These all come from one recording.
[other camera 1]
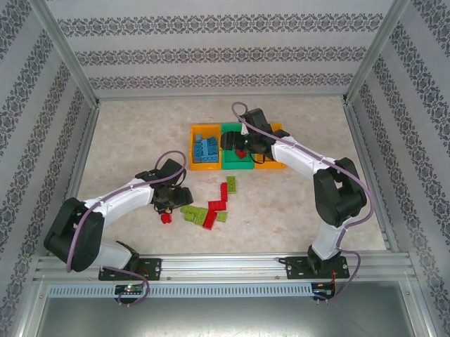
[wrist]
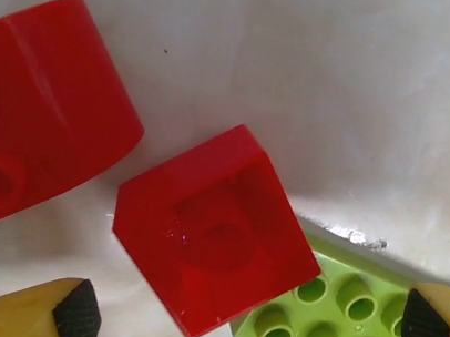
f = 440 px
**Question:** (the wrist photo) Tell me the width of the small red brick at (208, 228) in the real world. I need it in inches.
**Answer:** 1.3 inches

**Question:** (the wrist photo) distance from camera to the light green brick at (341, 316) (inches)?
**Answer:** 4.6 inches

